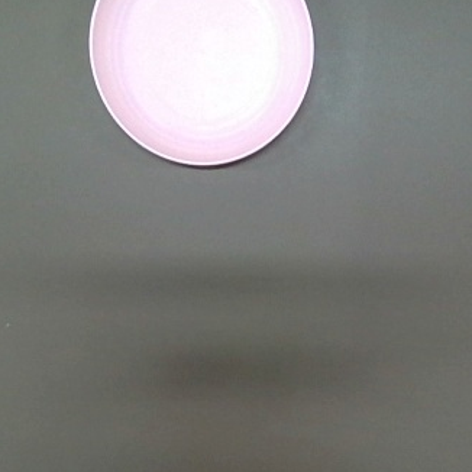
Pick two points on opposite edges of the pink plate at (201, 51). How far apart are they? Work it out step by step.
Actual size: about 19.6 cm
Edges: (90, 55), (313, 55)
Apparent size = 313 - 90 = 223 px
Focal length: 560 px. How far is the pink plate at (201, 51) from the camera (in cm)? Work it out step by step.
Depth = focal length * actual size / apparent size = 560 * 19.6 / 223 = 49.2 cm
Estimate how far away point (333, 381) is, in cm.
58.4
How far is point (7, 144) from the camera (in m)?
0.532
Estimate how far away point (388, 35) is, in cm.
50.8
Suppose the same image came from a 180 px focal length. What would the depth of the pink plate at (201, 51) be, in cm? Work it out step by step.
Depth = focal length * actual size / apparent size = 180 * 19.6 / 223 = 15.8 cm
